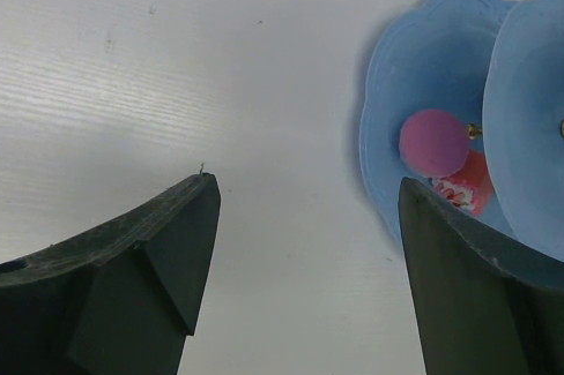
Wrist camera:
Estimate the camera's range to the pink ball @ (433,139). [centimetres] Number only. 35.7
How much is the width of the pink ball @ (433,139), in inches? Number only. 2.2
